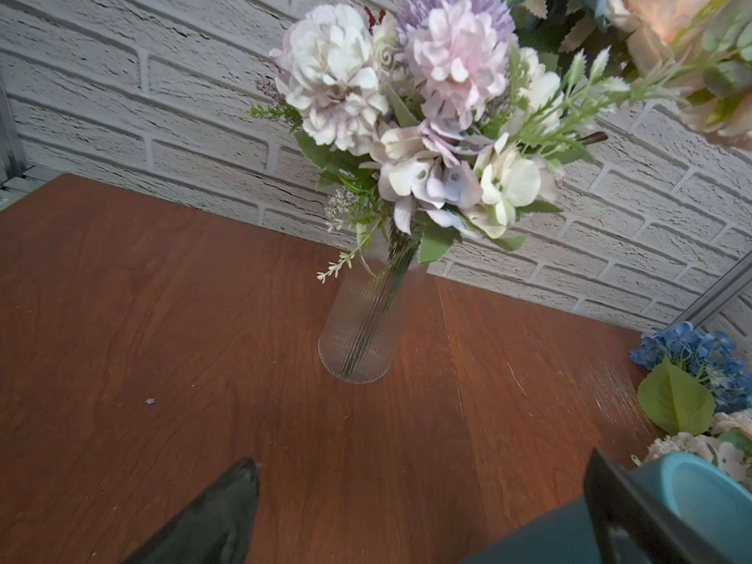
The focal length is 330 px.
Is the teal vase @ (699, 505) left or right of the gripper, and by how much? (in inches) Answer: right 5.2 inches
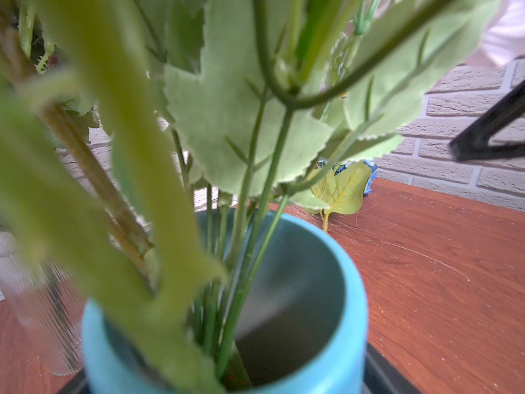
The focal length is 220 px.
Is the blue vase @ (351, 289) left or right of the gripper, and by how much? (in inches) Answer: right 1.4 inches
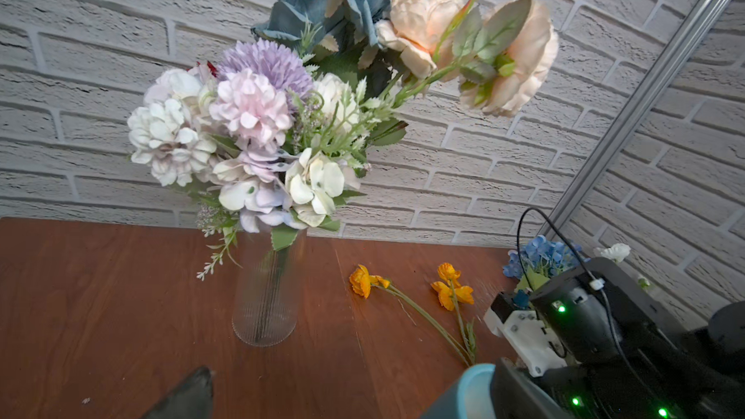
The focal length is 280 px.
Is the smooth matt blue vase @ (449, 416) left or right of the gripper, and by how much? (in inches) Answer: right 2.0 inches
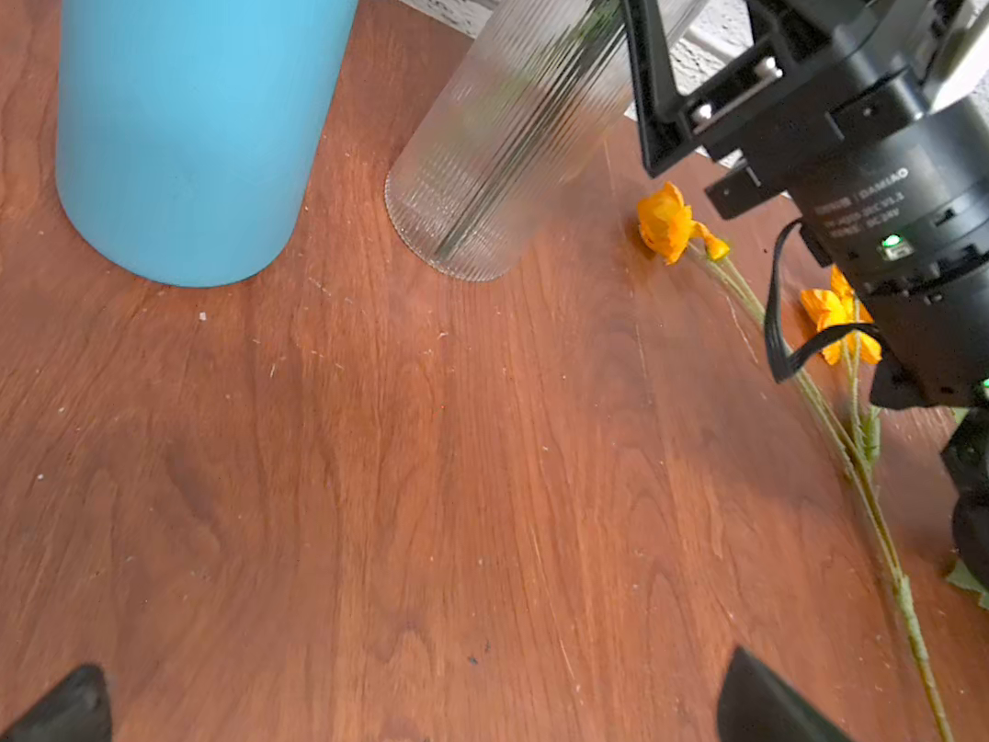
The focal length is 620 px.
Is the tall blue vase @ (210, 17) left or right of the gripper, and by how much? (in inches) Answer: left 2.4 inches
